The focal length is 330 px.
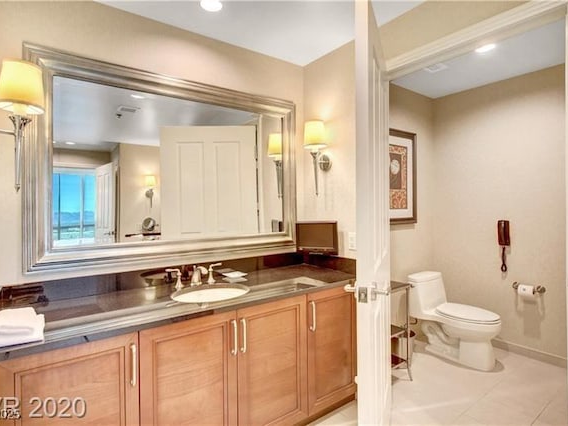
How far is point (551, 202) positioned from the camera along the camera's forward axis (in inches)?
105

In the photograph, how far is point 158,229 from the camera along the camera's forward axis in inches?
79.7

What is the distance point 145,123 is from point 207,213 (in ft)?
2.23

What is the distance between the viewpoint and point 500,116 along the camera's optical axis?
2.96 m

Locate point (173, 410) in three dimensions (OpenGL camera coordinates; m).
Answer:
(-0.49, -0.88, -1.45)

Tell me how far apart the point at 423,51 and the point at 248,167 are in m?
1.33

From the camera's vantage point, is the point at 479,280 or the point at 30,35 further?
the point at 479,280

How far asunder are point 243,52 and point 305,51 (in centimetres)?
45

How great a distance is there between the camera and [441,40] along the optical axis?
1.79 metres

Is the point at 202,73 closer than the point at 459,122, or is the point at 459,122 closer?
the point at 202,73

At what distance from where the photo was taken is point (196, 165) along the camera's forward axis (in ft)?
7.18

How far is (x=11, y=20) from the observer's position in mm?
1589

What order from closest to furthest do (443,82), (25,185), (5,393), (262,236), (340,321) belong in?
(5,393), (25,185), (340,321), (262,236), (443,82)

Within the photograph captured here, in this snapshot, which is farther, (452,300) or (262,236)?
(452,300)

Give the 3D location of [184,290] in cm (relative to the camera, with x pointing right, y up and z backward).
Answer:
(-57, -45, -188)

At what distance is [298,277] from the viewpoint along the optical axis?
2.17 metres

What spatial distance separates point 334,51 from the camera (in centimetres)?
238

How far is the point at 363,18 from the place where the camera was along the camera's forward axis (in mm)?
1289

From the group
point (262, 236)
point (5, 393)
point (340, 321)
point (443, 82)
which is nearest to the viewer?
point (5, 393)

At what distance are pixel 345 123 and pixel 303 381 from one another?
1706mm

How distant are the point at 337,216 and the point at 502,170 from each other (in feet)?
5.69

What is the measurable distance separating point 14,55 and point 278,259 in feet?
6.28

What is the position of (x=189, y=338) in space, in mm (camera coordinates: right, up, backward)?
(-431, -572, -1488)
